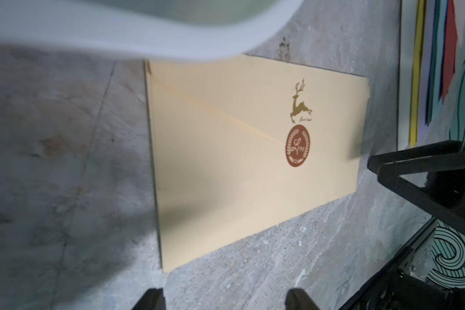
Question: Sideways adjustment for the maroon seal?
Answer: 6cm to the right

Question: to reach the envelope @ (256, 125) the gripper should move how much each direction in its frame
Answer: 2cm to the right, 5cm up and 8cm forward

Question: What's the camera depth reading for the maroon seal?
Answer: 17cm

